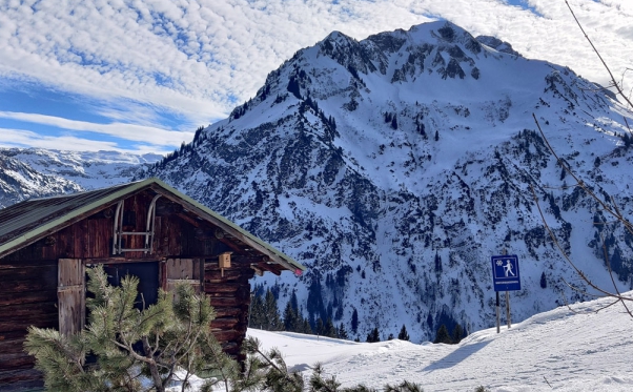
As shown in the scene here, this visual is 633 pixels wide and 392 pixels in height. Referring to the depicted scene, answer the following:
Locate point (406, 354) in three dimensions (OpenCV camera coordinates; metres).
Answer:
(2.56, 4.60, 16.14)

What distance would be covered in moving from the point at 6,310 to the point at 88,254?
80.3 inches

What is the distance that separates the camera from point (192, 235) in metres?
13.8

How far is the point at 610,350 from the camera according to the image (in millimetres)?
10185

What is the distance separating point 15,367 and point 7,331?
32.0 inches

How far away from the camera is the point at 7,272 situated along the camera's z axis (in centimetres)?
1130

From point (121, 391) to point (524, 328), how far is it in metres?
13.1

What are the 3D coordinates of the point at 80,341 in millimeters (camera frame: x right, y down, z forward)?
(-2291, 1410, 5120)

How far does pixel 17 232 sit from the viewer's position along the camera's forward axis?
36.7 ft

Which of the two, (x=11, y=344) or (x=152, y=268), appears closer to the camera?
(x=11, y=344)

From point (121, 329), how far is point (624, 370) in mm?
7183

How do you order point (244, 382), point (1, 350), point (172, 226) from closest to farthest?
point (244, 382) → point (1, 350) → point (172, 226)

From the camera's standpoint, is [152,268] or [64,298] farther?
[152,268]

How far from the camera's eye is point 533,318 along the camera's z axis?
1661 centimetres

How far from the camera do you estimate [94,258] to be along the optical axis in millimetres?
12137

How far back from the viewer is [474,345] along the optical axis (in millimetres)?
15393

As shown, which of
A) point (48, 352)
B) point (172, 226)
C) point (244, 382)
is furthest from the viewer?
point (172, 226)

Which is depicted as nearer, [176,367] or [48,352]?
[48,352]

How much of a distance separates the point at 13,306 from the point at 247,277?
5.93 m

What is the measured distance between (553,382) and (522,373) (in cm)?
165

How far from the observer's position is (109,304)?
17.5ft

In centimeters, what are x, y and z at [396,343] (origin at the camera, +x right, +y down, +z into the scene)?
(279, 520, 1962)

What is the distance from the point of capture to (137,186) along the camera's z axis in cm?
1240
